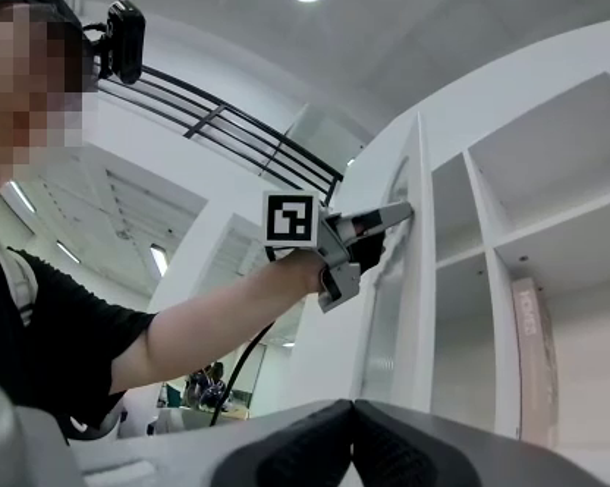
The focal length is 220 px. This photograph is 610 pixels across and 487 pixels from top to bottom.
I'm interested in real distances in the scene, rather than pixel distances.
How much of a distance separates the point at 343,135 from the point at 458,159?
12.612 feet

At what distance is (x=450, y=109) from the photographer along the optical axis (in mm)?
1144

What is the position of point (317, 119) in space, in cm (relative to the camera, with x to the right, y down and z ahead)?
(15.2, -217.9, 379.4)

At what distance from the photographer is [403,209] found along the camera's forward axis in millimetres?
274

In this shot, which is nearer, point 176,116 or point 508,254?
point 508,254

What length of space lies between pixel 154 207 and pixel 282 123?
2.050m

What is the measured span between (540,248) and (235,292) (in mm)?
460

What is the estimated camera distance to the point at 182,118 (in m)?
2.252

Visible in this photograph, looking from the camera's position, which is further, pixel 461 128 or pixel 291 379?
pixel 291 379

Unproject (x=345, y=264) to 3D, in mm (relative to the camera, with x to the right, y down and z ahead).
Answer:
(50, 26, 272)

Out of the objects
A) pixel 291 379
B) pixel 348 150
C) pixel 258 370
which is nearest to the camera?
pixel 291 379

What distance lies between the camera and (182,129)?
7.205ft

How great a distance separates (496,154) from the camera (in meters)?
0.417

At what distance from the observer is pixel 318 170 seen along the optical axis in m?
2.771

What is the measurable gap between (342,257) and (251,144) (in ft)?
8.234

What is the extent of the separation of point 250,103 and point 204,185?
2109 millimetres

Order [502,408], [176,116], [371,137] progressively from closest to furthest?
1. [502,408]
2. [176,116]
3. [371,137]

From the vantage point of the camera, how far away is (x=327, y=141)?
4086mm

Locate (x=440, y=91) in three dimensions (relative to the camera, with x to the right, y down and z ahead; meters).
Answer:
(0.998, -1.282, 1.454)

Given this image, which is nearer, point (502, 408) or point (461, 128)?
point (502, 408)

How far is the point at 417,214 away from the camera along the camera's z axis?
268 millimetres

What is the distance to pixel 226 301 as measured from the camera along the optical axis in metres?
0.286

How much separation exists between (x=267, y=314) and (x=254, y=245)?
1966mm
